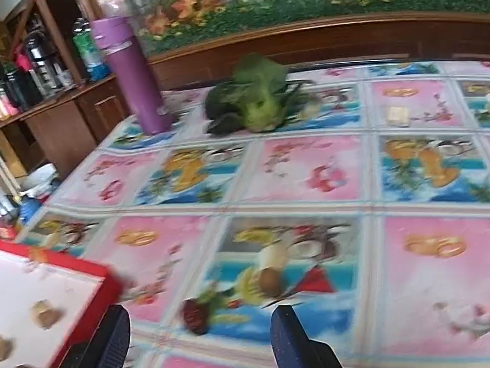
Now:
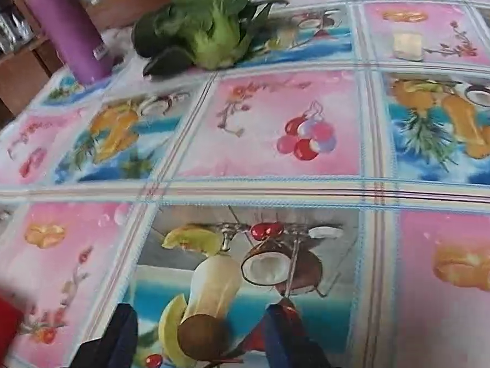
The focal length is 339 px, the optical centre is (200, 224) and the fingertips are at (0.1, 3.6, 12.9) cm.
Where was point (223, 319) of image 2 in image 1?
[280, 276]
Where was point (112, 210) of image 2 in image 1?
[194, 221]
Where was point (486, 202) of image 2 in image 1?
[442, 211]
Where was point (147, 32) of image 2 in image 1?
[213, 101]
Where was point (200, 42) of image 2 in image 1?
[252, 111]
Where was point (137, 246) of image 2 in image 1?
[217, 241]
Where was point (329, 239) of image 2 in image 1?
[342, 233]
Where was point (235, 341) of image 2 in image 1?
[288, 288]
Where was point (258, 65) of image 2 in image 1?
[293, 130]
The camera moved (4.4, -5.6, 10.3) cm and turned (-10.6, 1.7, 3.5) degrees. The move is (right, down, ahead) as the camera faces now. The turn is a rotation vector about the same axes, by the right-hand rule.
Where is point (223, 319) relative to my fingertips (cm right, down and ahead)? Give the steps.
Match in image 1: (280, 276)
Lens distortion: small
With the camera's turn undone = (280, 276) rotated by (10.6, -1.7, -3.5) degrees = (270, 208)
Parallax in y = 208 − 319 = -111 px
Pixels from centre = 208 − 224 = -16 px
Depth = (focal length × move down − pixels from centre × move ahead) / parallax = (339 × (-5.6) − (-16) × 10.3) / (-111) = (-1898.4 − (-164.8)) / (-111) = -1733.6 / (-111) = 15.6 cm
Right of the camera = (x − centre x) × depth / focal length = (223 − 200) × 15.6 / 339 = 1.1 cm
Down from the camera = (y − centre y) × depth / focal length = (319 − 224) × 15.6 / 339 = 4.4 cm
From the fingertips = (right, down, depth) − fingertips = (1.1, 4.4, 15.6) − (0.1, 3.6, 12.9) = (1.0, 0.8, 2.7) cm
Between the fingers? no
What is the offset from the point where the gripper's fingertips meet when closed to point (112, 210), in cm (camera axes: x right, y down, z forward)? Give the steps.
Match in image 1: (194, 221)
Lens distortion: small
With the camera's turn undone = (194, 221) rotated by (10.6, -1.7, -3.5) degrees = (182, 158)
Parallax in x = 182 − 112 = 70 px
Pixels from centre = 182 − 200 = -18 px
Depth = (focal length × move right − pixels from centre × move ahead) / parallax = (339 × 4.4 − (-18) × 10.3) / 70 = (1491.6 − (-185.4)) / 70 = 1677 / 70 = 24.0 cm
Right of the camera ≈ -6.4 cm
Down from the camera ≈ -1.0 cm
From the fingertips = (right, down, depth) − fingertips = (-6.4, -1.0, 24.0) − (0.1, 3.6, 12.9) = (-6.5, -4.6, 11.1) cm
Between the fingers? no
